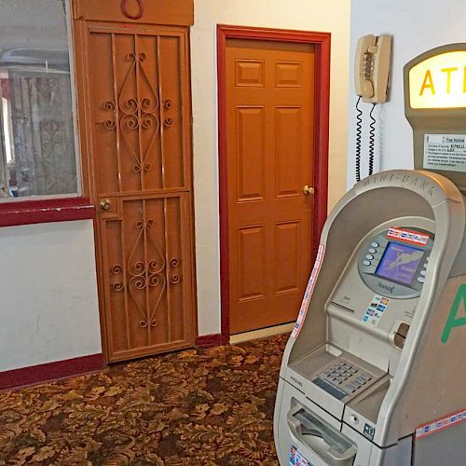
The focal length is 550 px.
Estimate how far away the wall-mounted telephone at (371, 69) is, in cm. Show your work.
Edges: (375, 35), (371, 103)
Real size parallel to the image plane ≈ 22.7 cm
Size in pixels = √((375 - 371)² + (103 - 35)²) = 68 px
Distance = focal length × real size / size in pixels = 550 × 22.7 / 68 = 183.6 cm
